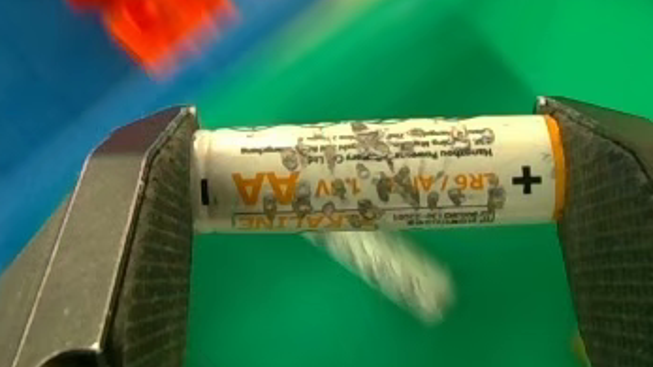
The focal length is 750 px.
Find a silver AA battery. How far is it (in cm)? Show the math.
Position in the image: (369, 174)
Endpoints: (374, 122), (378, 229)
Apparent size = √((378 − 374)² + (229 − 122)²) = 107 px
Physical size ≈ 1.4 cm
Distance = focal length × physical size / apparent size = 750 × 1.4 / 107 = 9.8 cm
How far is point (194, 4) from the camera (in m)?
0.21
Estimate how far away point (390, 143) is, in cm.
9.5
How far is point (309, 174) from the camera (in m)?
0.10
